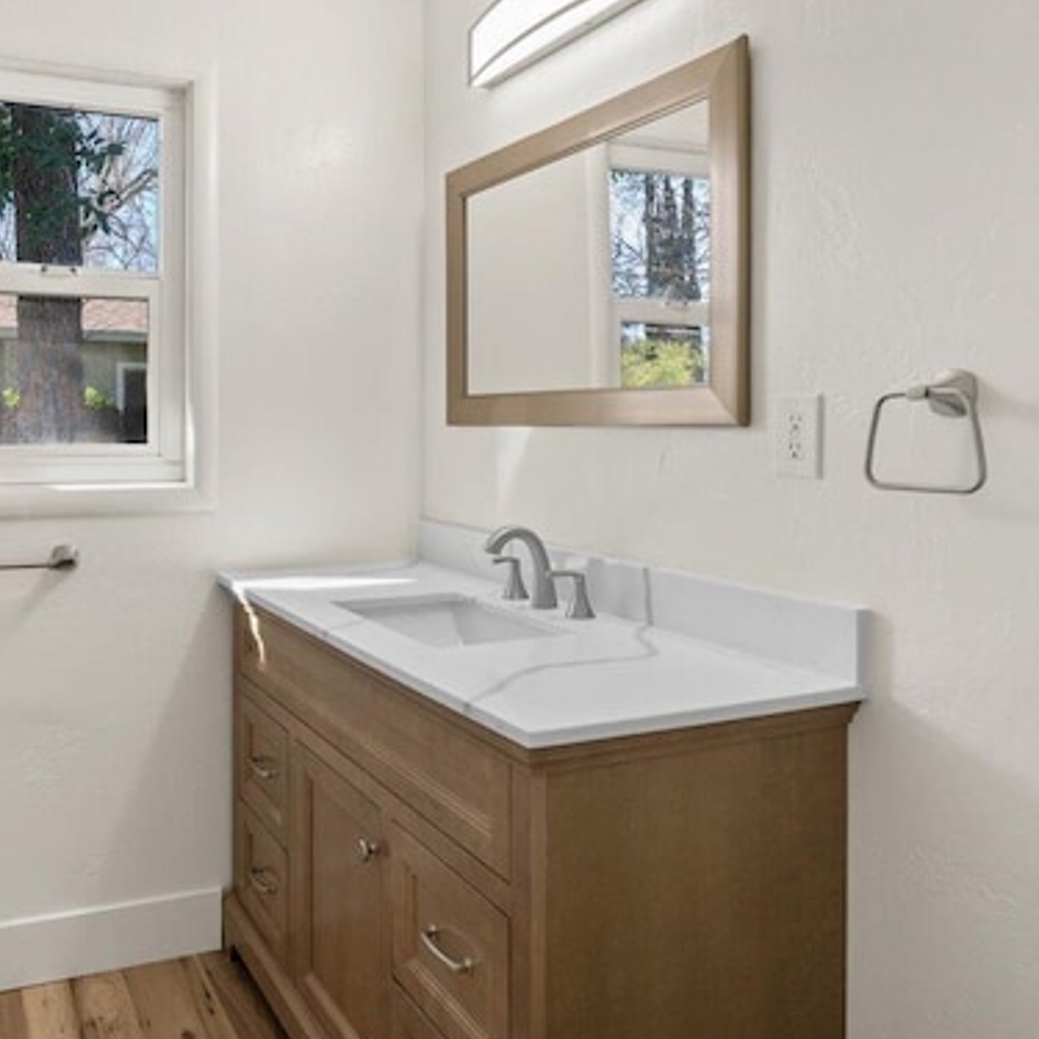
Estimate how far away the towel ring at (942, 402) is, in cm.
131.0
